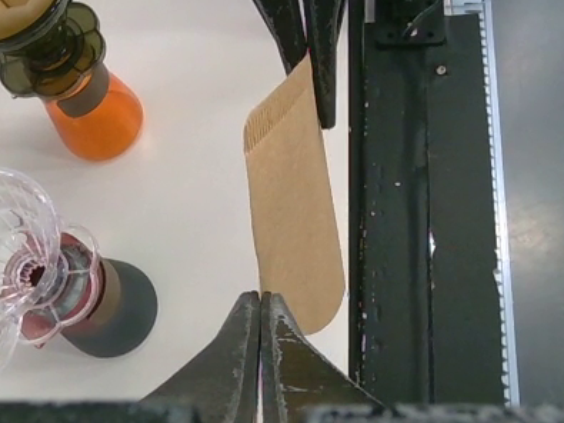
Input: How far are the fingers' ends from the brown coffee filter at <293, 213>?
Output: about 27 mm
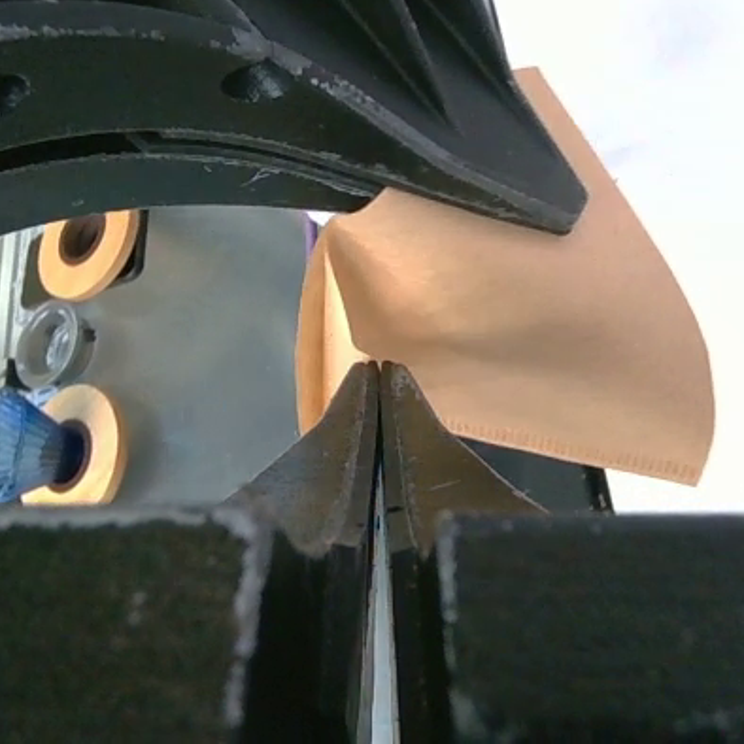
Input: How far are the fingers' ends from the brown paper coffee filter at <552, 346>?
Output: about 36 mm
